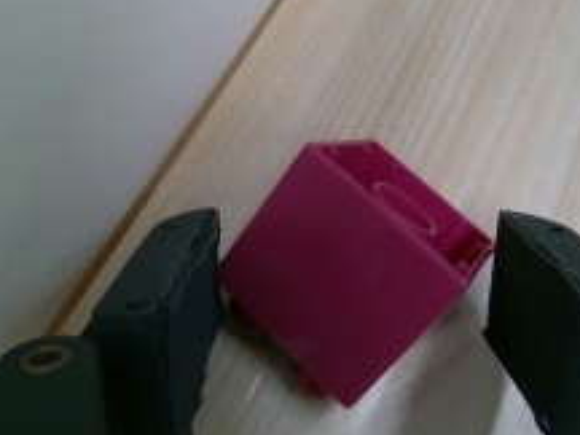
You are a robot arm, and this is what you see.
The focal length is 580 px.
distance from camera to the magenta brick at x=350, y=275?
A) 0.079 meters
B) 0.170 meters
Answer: A)
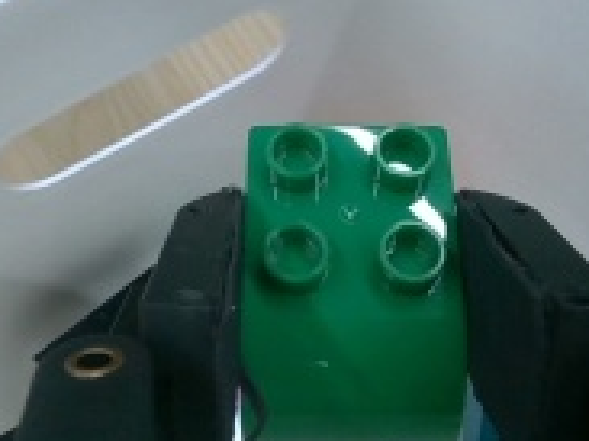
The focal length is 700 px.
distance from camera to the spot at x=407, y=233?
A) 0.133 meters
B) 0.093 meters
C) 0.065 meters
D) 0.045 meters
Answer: B)
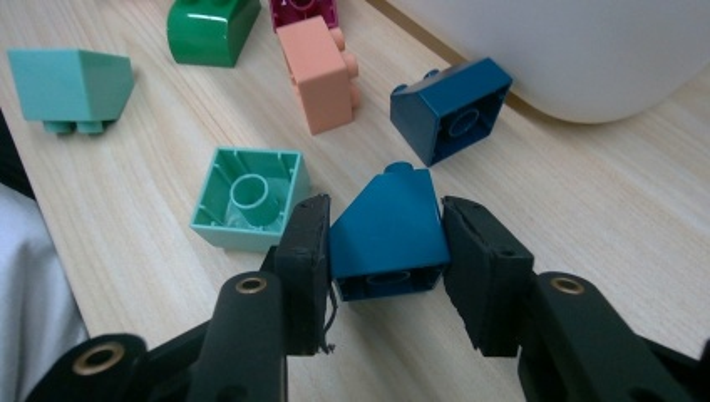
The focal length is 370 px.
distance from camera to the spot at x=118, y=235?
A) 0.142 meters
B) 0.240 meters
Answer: A)
